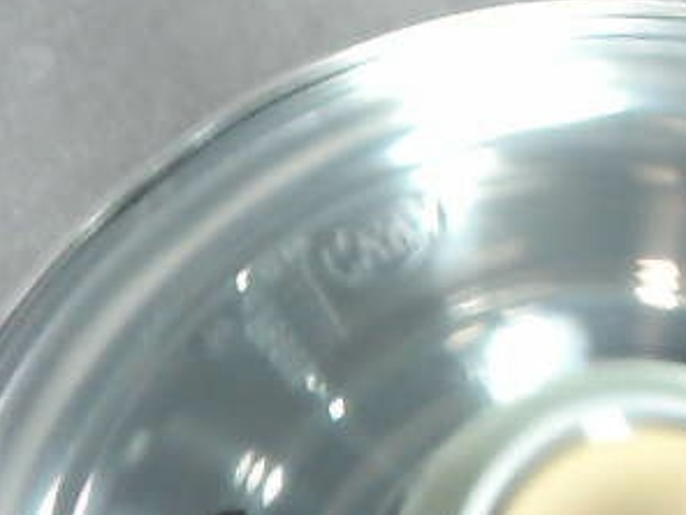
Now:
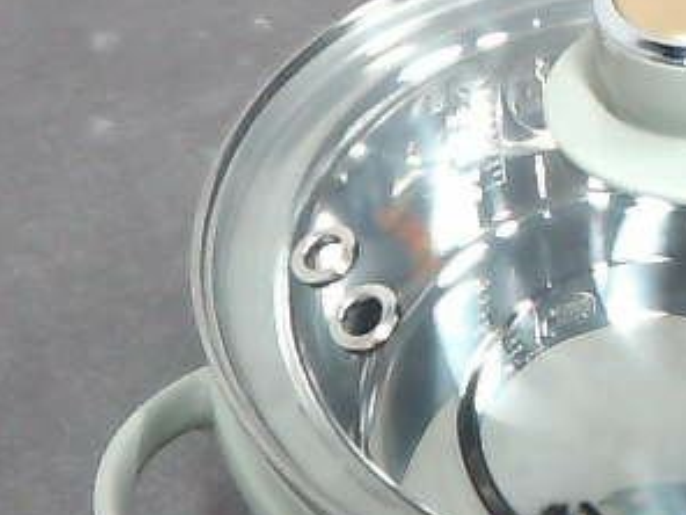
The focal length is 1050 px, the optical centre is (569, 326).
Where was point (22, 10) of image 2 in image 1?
out of view
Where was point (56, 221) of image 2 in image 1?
out of view
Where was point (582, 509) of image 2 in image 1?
on the gripper
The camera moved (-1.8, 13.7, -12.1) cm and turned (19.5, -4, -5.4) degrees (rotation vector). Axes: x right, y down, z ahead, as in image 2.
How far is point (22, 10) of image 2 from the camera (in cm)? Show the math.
Same point in image 1: out of view, so can't triangulate
Depth: about 57.5 cm
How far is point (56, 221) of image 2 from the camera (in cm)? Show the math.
Same point in image 1: out of view, so can't triangulate
Depth: about 46.8 cm
